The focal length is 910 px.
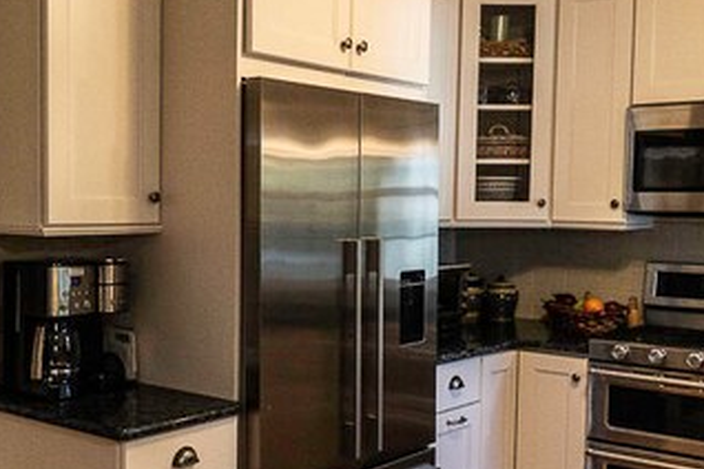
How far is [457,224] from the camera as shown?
3954mm

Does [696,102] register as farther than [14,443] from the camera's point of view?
Yes

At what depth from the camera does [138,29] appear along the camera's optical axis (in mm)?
2543

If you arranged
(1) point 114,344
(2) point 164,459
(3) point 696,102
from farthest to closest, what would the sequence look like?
(3) point 696,102 > (1) point 114,344 > (2) point 164,459

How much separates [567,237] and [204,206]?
235cm

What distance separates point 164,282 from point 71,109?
0.57 metres

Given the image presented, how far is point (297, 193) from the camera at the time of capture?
8.27 feet

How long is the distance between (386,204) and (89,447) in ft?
3.95

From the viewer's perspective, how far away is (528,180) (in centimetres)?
402

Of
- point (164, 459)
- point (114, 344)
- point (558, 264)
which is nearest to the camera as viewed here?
point (164, 459)

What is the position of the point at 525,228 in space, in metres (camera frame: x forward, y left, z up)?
(4.24, -0.78, 0.02)

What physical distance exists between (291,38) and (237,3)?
208mm

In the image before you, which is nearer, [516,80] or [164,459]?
[164,459]

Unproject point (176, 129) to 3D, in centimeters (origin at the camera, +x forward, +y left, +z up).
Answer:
(257, 51, 30)

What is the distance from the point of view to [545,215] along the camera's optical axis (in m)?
3.99

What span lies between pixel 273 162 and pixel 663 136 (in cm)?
196

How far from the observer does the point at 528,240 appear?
14.8 feet

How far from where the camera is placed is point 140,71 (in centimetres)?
255

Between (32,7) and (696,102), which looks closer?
(32,7)

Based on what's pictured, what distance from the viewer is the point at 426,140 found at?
10.1ft

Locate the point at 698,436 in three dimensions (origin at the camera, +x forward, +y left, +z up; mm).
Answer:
(3377, -1231, -730)

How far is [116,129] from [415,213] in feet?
3.44

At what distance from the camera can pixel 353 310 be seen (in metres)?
2.71
